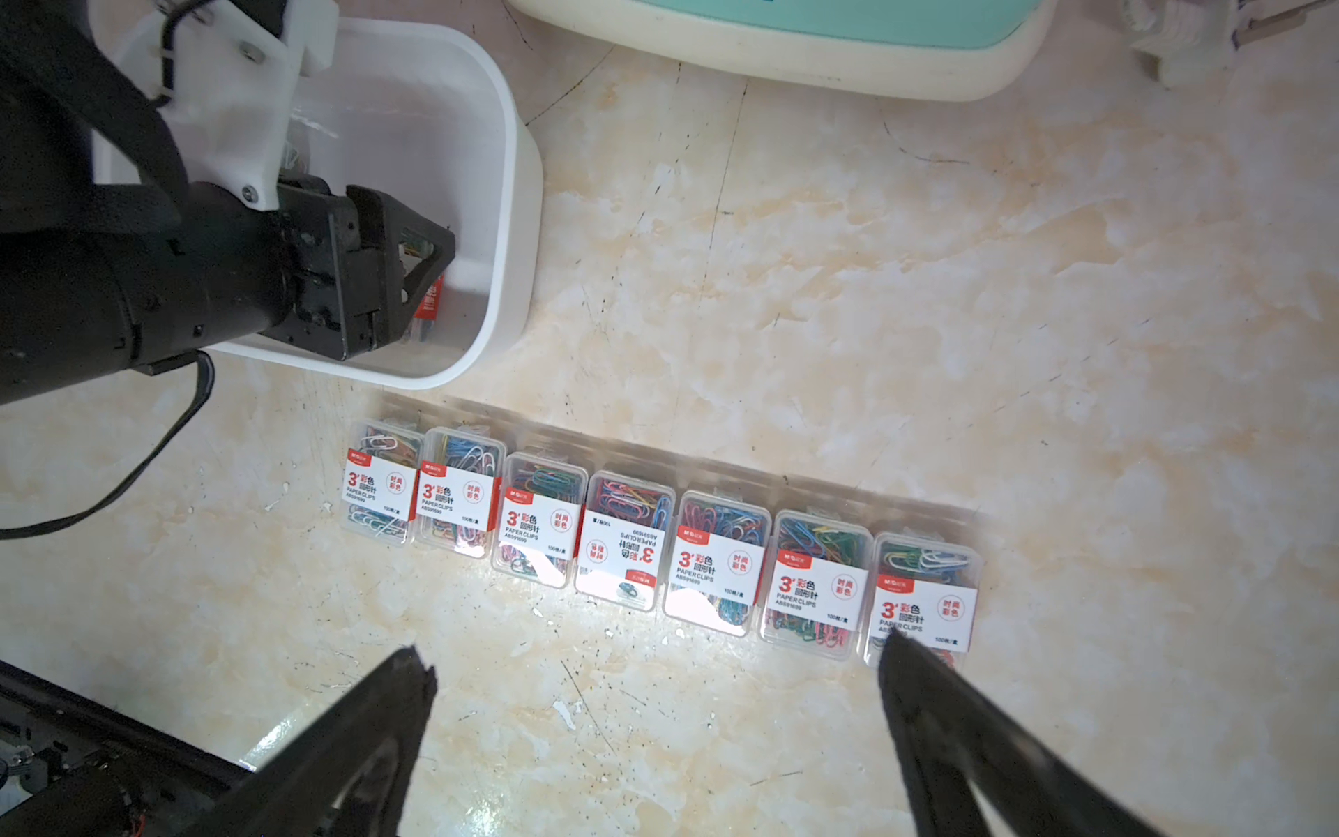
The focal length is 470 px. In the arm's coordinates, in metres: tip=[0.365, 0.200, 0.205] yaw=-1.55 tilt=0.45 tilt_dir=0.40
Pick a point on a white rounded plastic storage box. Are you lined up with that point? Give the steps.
White rounded plastic storage box: at (524, 217)
Going straight down, the gripper lands at: (713, 479)
Offset right in the image ≈ -0.098 m
Offset up in the image ≈ 0.135 m
Image right, in the arm's axes = (cos(yaw), sin(yaw)) = (cos(-1.55), sin(-1.55)) = (0.021, -1.000)
Image up, in the arm's axes = (-sin(yaw), cos(yaw)) = (1.000, 0.021)
Move = offset right × image right + offset up × image up = -0.098 × (0.021, -1.000) + 0.135 × (1.000, 0.021) = (0.133, 0.101) m
Target = tip + move = (0.365, 0.200) + (0.133, 0.101) = (0.498, 0.301) m
Distance to move = √(0.133² + 0.101²) = 0.167 m
Lined up (within 0.02 m)? 0.167 ≥ 0.02, so no
